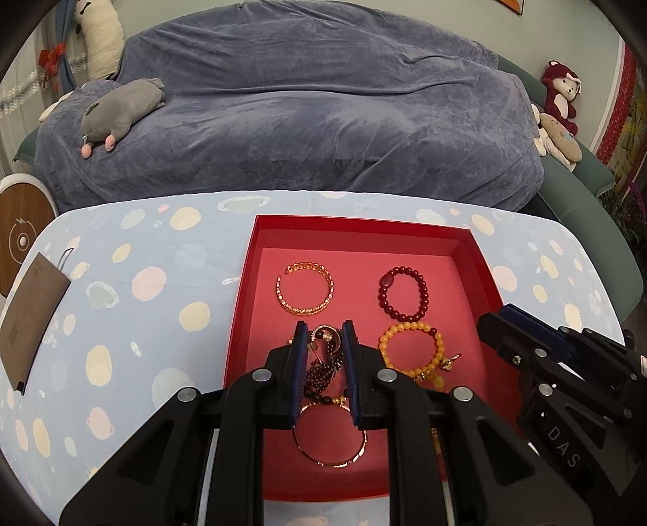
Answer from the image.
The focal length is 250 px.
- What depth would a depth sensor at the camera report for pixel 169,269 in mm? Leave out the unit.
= 248
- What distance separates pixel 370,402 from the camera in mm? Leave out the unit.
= 70
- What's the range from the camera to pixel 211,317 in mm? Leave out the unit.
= 221
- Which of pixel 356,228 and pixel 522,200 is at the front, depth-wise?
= pixel 356,228
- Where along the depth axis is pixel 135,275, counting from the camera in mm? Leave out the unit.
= 238
